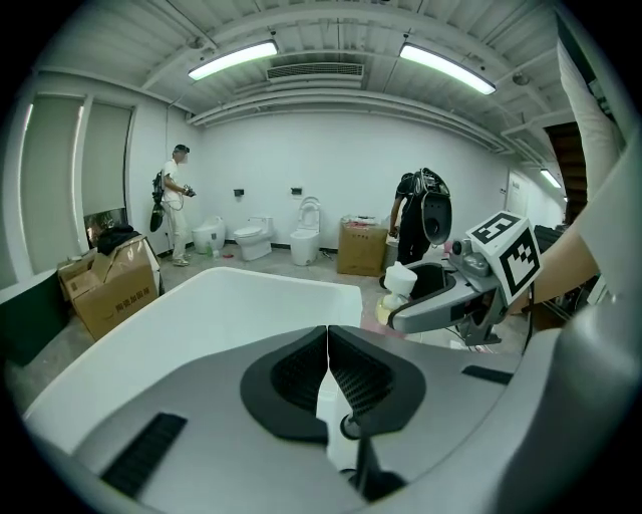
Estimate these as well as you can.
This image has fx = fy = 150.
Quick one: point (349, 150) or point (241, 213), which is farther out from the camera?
Point (241, 213)

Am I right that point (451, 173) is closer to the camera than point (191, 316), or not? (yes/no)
No

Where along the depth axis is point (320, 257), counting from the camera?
2.54 metres

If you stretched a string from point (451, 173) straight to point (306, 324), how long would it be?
3.35 metres

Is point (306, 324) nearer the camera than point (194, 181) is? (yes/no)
Yes

